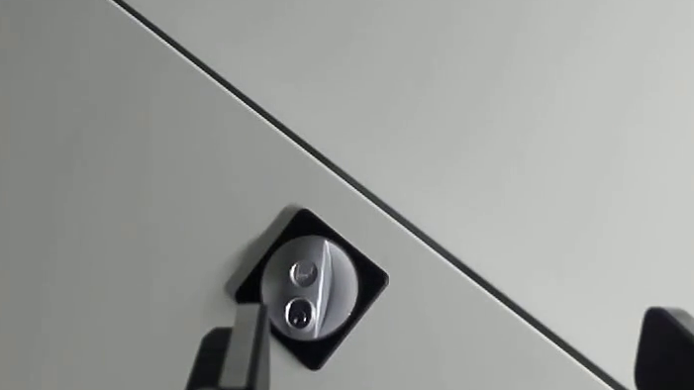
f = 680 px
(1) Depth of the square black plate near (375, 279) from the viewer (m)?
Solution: 0.498
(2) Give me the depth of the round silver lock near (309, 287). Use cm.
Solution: 49.7
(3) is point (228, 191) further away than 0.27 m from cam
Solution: Yes.
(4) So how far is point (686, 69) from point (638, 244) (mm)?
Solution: 127
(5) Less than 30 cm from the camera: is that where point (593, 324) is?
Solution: No.
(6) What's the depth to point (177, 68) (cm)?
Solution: 59.0
